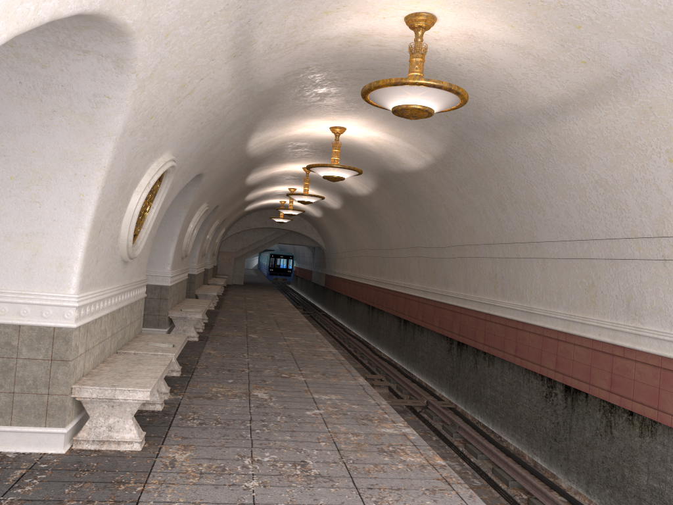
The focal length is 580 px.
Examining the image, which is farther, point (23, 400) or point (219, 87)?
point (219, 87)

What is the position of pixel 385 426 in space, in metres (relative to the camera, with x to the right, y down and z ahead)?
(0.51, 1.80, 6.03)

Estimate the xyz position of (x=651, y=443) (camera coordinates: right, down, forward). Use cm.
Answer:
(334, 203, 618)

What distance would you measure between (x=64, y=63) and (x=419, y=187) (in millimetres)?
8767

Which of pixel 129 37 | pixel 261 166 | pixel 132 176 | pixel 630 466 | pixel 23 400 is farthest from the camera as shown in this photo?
pixel 261 166

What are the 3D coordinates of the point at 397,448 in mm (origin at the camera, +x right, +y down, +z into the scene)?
(562, 1793, 5326)

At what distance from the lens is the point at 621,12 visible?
14.7ft

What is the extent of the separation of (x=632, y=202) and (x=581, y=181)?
2.53 feet

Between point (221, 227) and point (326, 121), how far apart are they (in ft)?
43.6

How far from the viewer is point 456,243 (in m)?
11.5

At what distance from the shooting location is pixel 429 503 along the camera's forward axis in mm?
4144

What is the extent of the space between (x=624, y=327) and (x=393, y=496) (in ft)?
12.5

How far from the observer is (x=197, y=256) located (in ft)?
53.9

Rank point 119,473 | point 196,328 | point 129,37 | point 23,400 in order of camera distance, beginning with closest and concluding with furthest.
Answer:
1. point 129,37
2. point 119,473
3. point 23,400
4. point 196,328

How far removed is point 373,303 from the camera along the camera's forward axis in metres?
19.1

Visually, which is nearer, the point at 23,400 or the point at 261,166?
the point at 23,400

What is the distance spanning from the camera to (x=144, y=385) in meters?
4.81

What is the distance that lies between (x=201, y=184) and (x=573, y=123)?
601cm

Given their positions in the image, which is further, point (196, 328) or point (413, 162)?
point (196, 328)

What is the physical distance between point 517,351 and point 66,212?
22.8 feet

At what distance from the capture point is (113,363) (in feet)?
18.3

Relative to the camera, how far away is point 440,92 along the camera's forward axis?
515cm

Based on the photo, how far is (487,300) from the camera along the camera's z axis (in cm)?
1024
